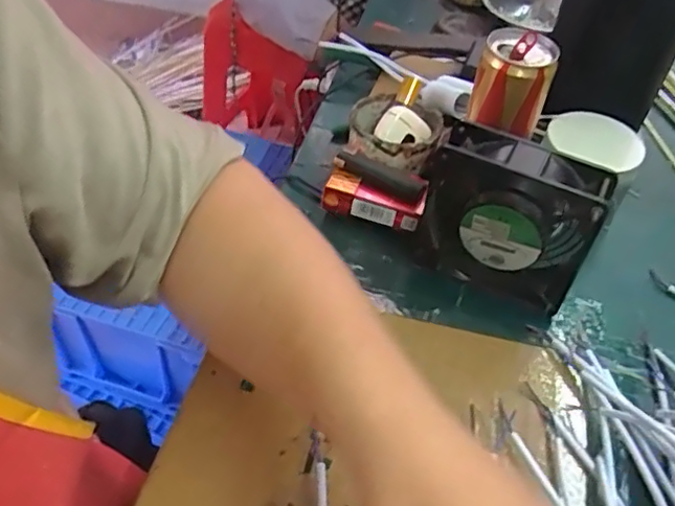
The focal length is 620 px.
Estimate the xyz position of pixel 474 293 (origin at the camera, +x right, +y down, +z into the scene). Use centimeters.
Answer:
(10.9, 3.2, 48.9)

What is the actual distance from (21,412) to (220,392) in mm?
162

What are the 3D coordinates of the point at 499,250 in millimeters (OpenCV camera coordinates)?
(118, -2, 447)

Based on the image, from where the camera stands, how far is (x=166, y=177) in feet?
1.094

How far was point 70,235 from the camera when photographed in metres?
0.309

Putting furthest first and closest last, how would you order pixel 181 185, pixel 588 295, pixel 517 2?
pixel 517 2, pixel 588 295, pixel 181 185

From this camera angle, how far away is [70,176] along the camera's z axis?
0.955ft

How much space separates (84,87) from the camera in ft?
0.977

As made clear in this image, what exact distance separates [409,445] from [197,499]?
182 millimetres

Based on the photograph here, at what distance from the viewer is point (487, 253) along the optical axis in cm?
45.6

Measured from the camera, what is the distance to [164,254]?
35.1 centimetres

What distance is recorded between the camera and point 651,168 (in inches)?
22.39

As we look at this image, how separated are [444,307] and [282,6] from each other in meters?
0.840

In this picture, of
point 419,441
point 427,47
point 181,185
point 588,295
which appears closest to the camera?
point 419,441

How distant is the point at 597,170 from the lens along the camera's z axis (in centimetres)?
40.9

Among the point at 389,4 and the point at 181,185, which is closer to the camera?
the point at 181,185

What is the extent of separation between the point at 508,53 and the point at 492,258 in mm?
156

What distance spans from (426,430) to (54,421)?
0.546ft

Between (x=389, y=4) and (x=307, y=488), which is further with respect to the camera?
(x=389, y=4)

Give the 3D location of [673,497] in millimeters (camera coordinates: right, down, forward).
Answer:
(200, 145, 360)

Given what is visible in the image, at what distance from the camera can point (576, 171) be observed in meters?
0.414

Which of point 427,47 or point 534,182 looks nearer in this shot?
point 534,182

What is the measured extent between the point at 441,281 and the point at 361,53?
284 millimetres
